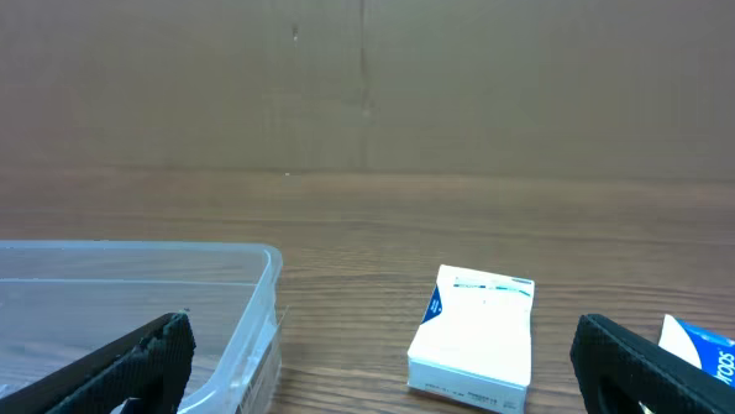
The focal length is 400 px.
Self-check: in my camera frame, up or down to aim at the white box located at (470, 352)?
down
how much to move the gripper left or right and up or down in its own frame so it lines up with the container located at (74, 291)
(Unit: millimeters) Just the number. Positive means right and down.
[-249, 139]
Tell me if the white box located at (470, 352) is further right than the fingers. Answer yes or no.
yes
